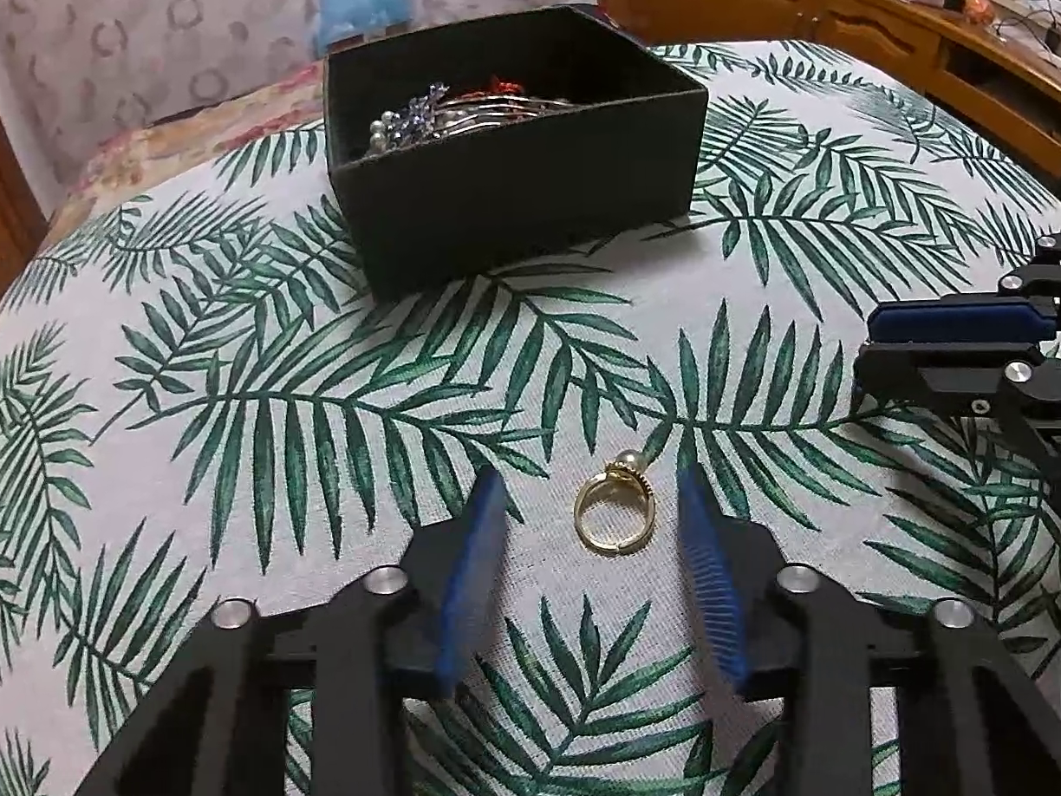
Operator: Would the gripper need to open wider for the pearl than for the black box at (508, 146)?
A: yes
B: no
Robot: B
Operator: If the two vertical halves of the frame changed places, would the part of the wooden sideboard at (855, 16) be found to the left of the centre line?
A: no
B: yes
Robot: B
